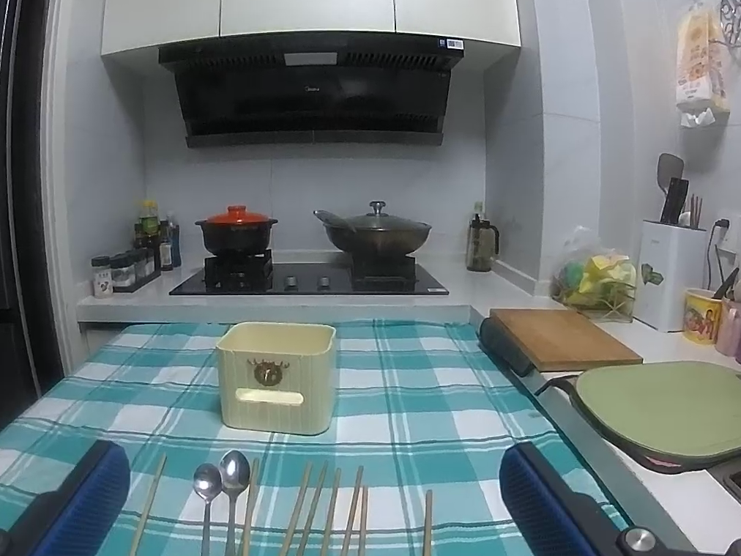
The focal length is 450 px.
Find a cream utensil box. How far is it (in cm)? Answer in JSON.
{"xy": [273, 366], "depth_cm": 59.3}
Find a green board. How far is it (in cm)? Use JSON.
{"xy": [679, 412], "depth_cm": 44.8}
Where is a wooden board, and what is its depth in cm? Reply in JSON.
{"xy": [558, 340], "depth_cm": 72.9}
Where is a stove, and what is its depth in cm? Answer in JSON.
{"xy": [224, 274], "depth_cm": 129.3}
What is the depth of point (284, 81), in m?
1.272
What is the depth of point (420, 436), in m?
0.601
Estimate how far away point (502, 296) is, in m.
1.123
